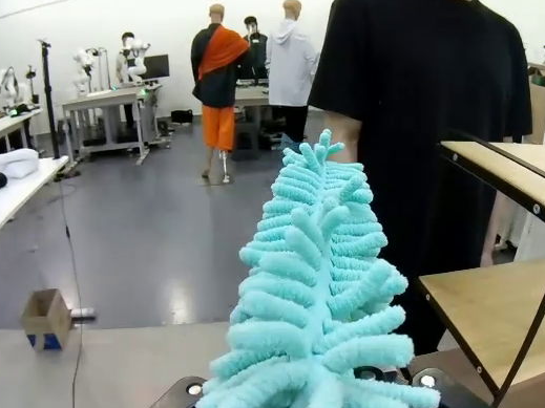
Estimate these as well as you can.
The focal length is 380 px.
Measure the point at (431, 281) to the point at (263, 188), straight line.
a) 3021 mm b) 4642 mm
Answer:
a
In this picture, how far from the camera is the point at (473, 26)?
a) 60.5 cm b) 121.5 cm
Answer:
a
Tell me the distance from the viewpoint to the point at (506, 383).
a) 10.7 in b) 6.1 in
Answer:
a
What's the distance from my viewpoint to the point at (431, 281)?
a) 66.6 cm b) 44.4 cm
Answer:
b
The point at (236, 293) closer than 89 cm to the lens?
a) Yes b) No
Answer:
b
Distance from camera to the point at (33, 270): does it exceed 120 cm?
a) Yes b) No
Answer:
a
